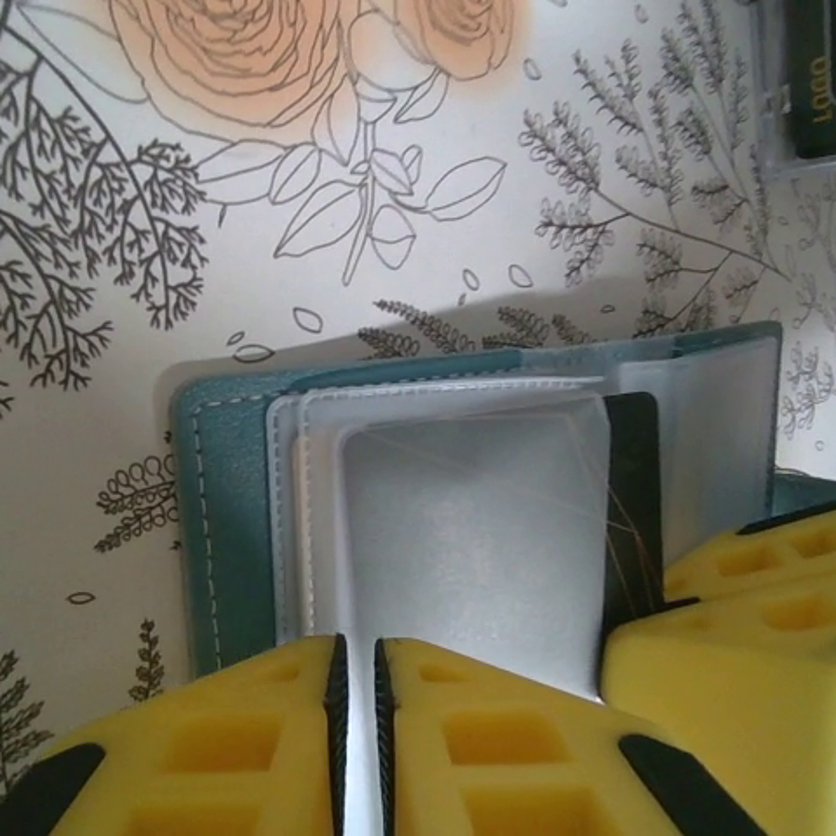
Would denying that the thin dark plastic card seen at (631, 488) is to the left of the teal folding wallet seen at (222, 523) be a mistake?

No

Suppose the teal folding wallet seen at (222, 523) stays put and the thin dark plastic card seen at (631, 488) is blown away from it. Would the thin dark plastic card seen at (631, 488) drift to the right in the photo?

Yes

